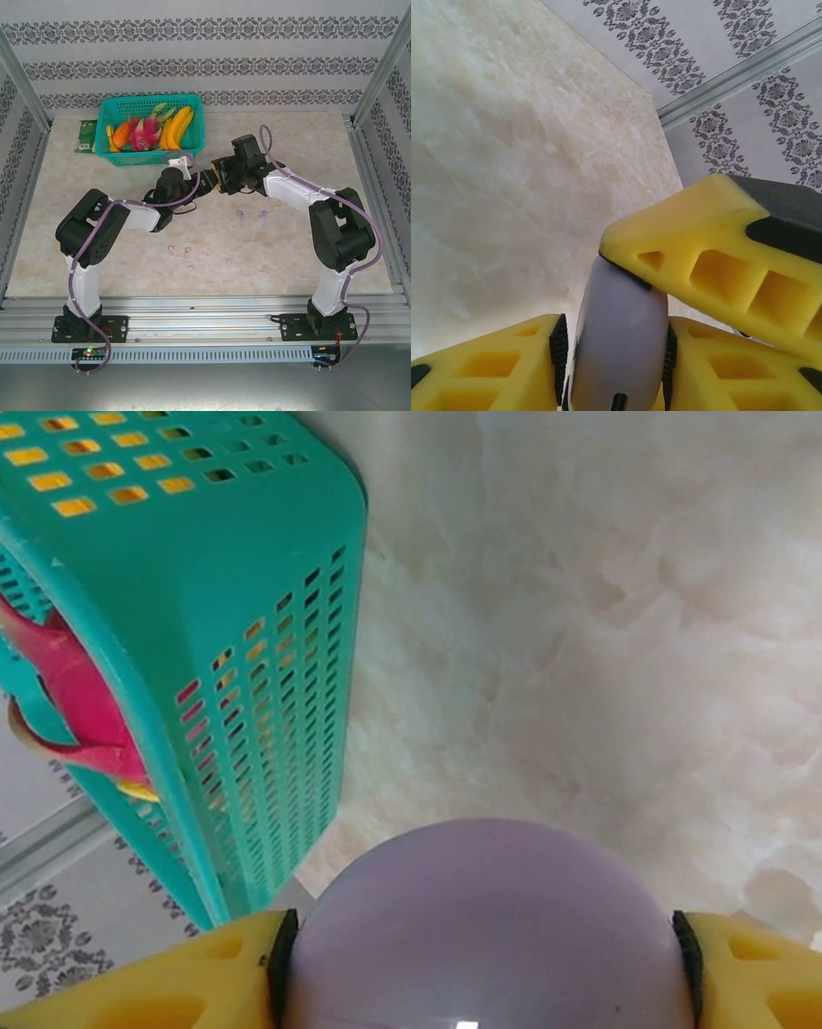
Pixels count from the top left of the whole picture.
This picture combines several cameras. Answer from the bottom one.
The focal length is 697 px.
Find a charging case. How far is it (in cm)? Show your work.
Pixel: (488, 939)
Endpoints: (290, 963), (683, 963)
Size in the image = 683 - 290 = 393 px
Physical size ≈ 4.4 cm
Depth = focal length * physical size / size in the image = 697 * 4.4 / 393 = 7.8 cm
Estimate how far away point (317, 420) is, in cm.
23.1
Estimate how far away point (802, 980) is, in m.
0.071
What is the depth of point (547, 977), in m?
0.071
